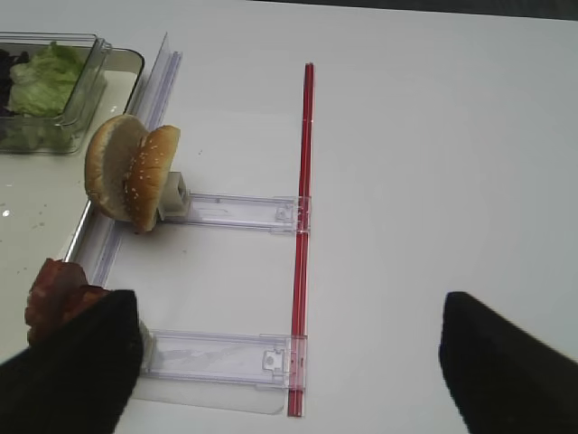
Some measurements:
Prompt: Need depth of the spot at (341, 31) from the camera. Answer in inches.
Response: 22.4 in

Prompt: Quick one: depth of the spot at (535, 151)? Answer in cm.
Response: 45.6 cm

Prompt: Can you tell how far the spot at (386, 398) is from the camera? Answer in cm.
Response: 31.4 cm

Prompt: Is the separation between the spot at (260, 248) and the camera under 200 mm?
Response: nope

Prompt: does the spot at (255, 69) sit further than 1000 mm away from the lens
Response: nope

